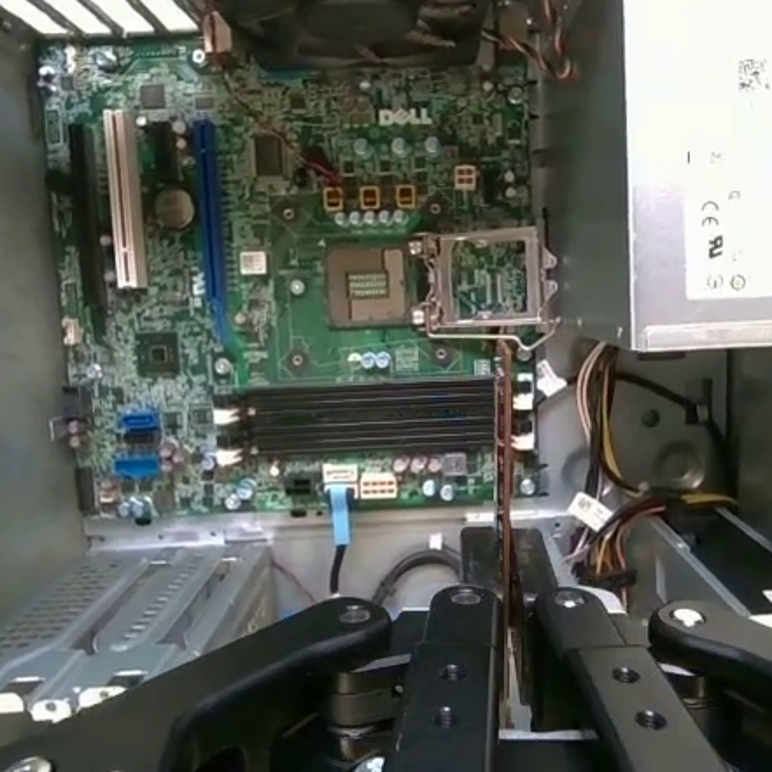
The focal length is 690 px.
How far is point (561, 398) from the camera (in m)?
0.375
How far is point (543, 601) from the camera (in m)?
0.117
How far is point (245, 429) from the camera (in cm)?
35.4
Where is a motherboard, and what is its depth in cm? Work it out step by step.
Position in the image: (331, 284)
Edges: (61, 285), (547, 265)
Span in the image = sqrt((547 - 61)^2 + (285 - 265)^2) = 486 px
Actual span ≈ 24.7 cm
Depth = focal length * actual span / span in the image = 690 * 24.7 / 486 = 35.1 cm
